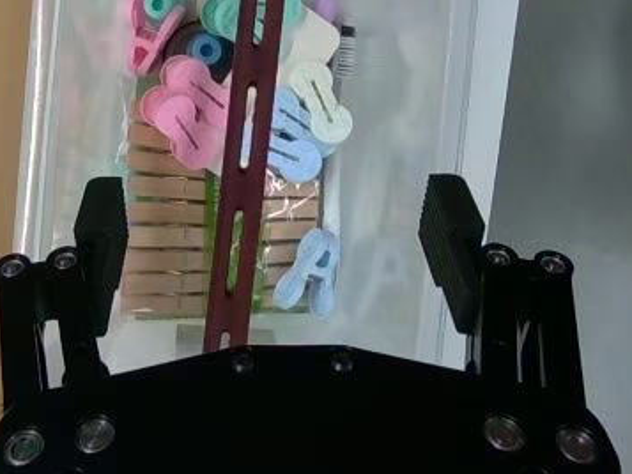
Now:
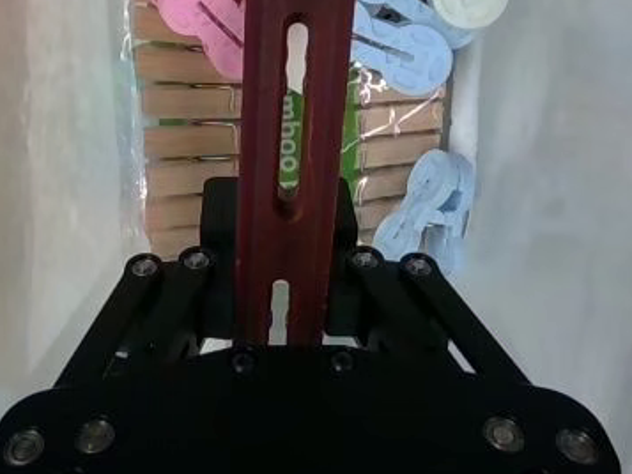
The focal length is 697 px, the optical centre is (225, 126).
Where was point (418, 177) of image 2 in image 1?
[303, 246]
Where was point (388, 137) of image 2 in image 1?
[284, 219]
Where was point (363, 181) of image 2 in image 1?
[267, 249]
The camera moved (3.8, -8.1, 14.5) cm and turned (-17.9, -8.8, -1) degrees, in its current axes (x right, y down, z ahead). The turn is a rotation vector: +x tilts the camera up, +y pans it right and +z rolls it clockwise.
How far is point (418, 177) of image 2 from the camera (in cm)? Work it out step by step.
Same point in image 1: (303, 246)
Lens distortion: small
With the camera's turn undone = (303, 246) rotated by (17.9, 8.8, 1) degrees = (414, 29)
Disparity in y = 29 − 177 = -148 px
Pixels from centre = 29 − 126 = -97 px
Depth = (focal length × move down − pixels from centre × move ahead) / disparity = (697 × (-8.1) − (-97) × 14.5) / (-148) = (-5645.7 − (-1406.5)) / (-148) = -4239.2 / (-148) = 28.6 cm
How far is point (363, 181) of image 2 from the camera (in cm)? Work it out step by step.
Same point in image 1: (267, 249)
Lens distortion: small
With the camera's turn undone = (267, 249) rotated by (17.9, 8.8, 1) degrees = (376, 31)
Disparity in y = 31 − 181 = -150 px
Pixels from centre = 31 − 126 = -95 px
Depth = (focal length × move down − pixels from centre × move ahead) / disparity = (697 × (-8.1) − (-95) × 14.5) / (-150) = (-5645.7 − (-1377.5)) / (-150) = -4268.2 / (-150) = 28.5 cm
